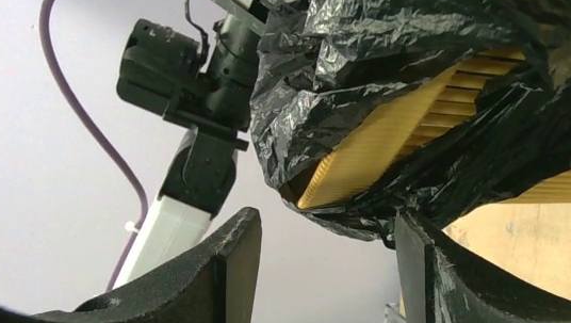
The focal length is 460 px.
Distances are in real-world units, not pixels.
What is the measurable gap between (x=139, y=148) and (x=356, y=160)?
0.764 metres

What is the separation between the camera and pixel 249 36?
0.370m

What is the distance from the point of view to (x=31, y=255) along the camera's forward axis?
81.5cm

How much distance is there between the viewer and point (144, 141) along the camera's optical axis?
856mm

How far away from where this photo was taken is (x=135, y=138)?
0.854m

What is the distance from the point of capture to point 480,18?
93mm

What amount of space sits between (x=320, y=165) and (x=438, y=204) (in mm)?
42

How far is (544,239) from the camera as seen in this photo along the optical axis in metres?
0.455

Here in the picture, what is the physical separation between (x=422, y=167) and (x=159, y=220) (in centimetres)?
33.9

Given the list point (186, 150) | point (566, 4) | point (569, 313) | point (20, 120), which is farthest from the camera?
point (20, 120)

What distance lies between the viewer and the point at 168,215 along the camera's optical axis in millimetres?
441

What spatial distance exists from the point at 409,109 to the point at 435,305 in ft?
0.181

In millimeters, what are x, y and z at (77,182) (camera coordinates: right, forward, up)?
(-353, 828, -37)

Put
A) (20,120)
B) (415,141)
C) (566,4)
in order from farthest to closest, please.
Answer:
(20,120)
(415,141)
(566,4)

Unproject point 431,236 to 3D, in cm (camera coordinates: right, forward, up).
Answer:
(3.6, 11.0, -1.8)

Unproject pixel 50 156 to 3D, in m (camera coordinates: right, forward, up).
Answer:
(-0.394, 0.823, 0.009)

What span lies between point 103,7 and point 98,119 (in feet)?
0.658

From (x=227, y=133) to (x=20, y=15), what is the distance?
599mm

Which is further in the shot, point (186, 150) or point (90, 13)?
point (90, 13)

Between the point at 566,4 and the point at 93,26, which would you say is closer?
the point at 566,4

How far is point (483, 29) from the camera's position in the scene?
0.307 feet

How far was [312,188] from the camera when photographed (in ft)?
0.525
